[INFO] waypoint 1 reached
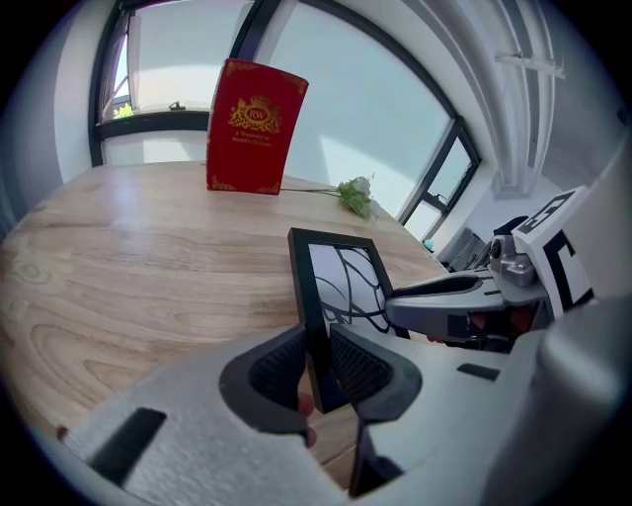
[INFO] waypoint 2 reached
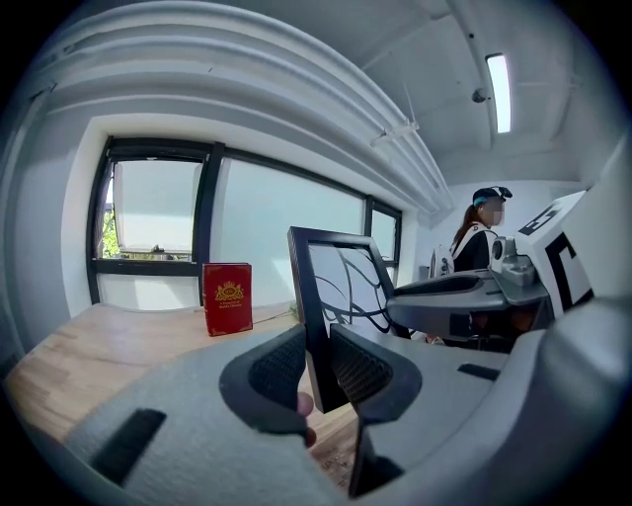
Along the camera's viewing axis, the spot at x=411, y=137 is 88.6 centimeters out.
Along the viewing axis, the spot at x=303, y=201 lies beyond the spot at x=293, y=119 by 50.7 centimeters.
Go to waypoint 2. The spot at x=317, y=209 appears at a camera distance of 144.4 centimeters.
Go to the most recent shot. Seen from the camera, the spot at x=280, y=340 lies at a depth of 7.5 centimeters.
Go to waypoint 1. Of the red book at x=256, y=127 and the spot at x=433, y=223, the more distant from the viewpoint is the spot at x=433, y=223.
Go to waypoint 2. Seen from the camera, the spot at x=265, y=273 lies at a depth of 120.7 centimeters.
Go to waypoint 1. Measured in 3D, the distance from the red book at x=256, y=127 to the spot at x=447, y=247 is 256.1 centimeters.
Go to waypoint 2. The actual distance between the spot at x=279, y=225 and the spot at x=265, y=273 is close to 42.0 centimeters.
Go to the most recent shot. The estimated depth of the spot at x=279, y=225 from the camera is 124.5 centimeters.
